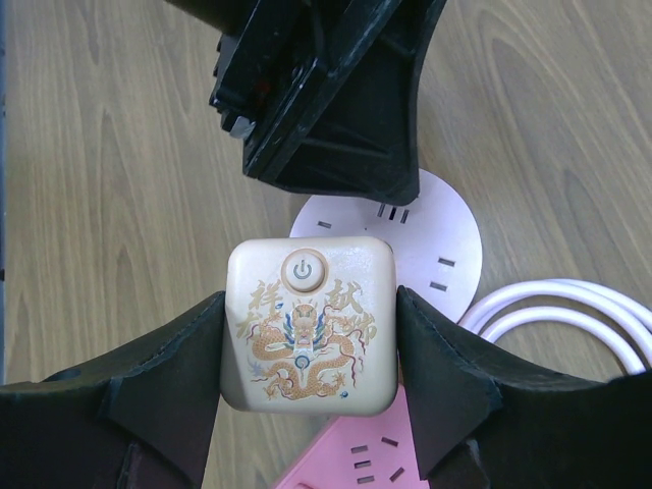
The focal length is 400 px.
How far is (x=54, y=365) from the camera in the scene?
0.28 m

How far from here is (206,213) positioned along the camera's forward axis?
27.3 centimetres

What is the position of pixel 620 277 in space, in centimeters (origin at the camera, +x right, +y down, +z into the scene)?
(14.6, 1.5, 19.8)

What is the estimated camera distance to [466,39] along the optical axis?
25.1 cm

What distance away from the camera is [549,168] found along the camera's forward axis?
0.719 ft

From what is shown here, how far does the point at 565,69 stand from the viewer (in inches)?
9.03

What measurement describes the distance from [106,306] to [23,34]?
11.52 inches

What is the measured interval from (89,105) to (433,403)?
35.8 cm

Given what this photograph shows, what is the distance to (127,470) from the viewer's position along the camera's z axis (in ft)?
0.24

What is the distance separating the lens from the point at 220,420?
236 millimetres

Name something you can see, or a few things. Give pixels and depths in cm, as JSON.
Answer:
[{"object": "round pink socket", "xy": [438, 245], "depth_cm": 20.5}, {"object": "plug", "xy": [309, 324], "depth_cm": 12.8}]

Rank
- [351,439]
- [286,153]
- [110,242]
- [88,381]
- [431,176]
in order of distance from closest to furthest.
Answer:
[88,381] < [286,153] < [351,439] < [431,176] < [110,242]

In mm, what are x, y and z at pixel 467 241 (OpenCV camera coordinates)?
(70, -3, 203)

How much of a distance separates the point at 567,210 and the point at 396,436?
146 millimetres

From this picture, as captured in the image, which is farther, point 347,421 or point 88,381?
point 347,421

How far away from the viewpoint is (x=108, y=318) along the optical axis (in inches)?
10.82

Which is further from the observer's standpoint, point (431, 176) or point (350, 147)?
point (431, 176)

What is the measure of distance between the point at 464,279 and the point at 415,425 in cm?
10.0
